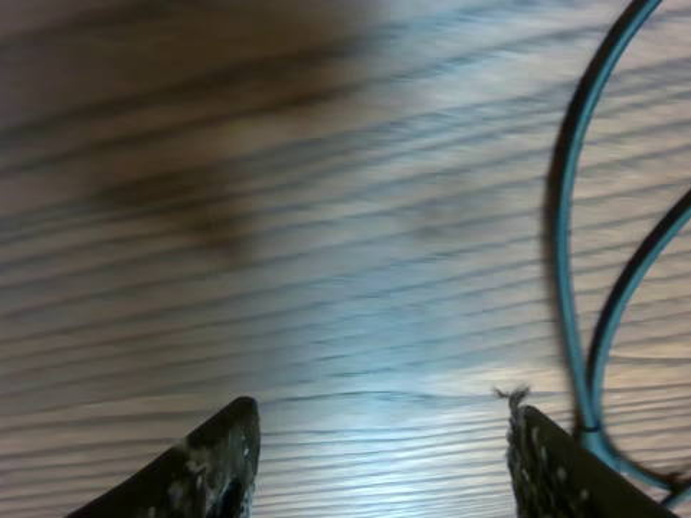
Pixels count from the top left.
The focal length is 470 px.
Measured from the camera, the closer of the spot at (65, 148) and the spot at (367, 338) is the spot at (65, 148).
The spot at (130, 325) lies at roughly 12.6 cm from the camera.
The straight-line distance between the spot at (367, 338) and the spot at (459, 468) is 6.5 cm.
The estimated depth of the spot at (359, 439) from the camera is 14.7 cm.
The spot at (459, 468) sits 15.6 cm from the camera.
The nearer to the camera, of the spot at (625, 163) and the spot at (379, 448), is the spot at (625, 163).
